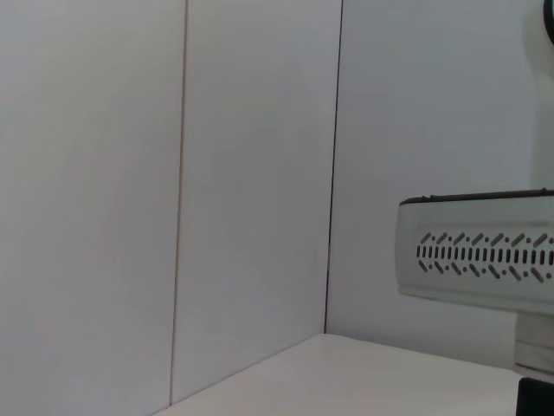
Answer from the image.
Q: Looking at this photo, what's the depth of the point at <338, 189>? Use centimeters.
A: The camera is 85.4 cm from the point at <338, 189>.
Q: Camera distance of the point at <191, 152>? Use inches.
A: 21.9 in or so.
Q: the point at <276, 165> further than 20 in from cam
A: Yes.
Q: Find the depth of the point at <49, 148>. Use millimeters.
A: Roughly 408 mm from the viewpoint.
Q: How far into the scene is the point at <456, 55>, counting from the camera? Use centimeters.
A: That's 77.0 cm.
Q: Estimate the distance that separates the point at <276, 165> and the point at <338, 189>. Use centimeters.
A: Just about 18.4 cm.
